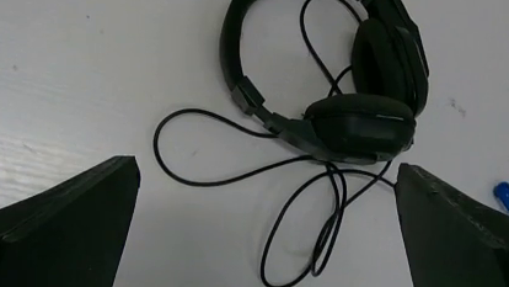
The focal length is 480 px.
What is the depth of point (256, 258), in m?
0.39
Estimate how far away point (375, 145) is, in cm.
37.0
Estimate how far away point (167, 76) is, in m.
0.38
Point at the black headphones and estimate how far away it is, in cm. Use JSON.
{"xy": [365, 127], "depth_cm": 36.1}
